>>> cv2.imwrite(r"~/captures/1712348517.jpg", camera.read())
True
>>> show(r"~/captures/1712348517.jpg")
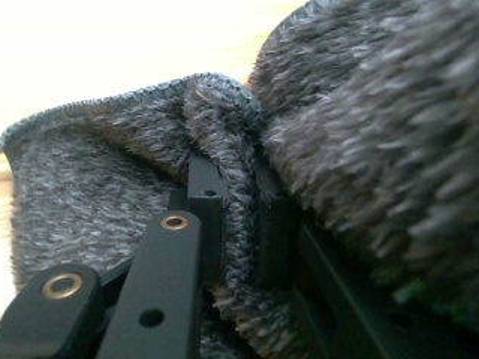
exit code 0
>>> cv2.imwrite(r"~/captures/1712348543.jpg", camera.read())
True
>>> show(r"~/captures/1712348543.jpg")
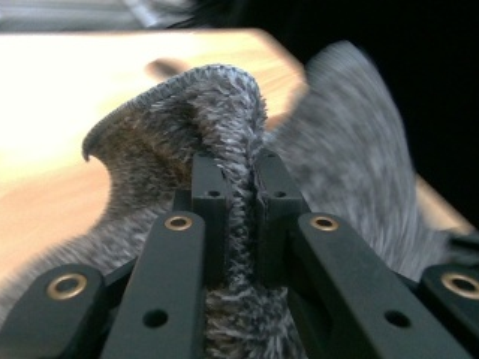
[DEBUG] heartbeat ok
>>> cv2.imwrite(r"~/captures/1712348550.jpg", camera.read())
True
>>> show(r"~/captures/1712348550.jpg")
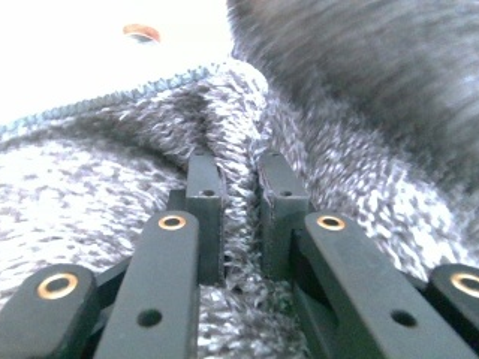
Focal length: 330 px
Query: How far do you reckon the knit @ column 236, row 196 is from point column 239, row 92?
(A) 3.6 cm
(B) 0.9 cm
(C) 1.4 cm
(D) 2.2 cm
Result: A
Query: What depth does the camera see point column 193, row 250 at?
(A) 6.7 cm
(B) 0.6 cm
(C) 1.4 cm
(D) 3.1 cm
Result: A
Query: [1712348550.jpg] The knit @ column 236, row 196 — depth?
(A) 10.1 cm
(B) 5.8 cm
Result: A
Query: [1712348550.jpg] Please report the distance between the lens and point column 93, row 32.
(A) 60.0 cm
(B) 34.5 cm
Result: B
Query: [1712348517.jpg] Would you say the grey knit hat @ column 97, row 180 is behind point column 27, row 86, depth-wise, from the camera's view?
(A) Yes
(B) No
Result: B
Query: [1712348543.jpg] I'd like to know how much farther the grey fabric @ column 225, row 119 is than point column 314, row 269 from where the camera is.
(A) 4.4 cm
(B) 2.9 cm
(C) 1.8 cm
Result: A
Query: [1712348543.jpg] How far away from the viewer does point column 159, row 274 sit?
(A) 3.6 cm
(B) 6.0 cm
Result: B
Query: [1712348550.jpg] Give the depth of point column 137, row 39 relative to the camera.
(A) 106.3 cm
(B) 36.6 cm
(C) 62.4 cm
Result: B
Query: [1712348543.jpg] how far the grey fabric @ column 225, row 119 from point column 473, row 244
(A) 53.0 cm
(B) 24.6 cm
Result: B
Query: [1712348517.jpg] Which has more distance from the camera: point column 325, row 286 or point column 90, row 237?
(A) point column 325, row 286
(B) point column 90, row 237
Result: B
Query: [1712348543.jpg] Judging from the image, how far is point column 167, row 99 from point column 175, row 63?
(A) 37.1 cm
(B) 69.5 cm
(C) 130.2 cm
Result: A
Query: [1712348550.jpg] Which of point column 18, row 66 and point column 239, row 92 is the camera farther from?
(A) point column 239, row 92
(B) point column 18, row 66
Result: B
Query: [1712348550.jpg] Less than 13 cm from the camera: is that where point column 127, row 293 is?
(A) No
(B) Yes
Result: B
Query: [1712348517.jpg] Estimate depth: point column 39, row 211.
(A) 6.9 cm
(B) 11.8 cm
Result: B
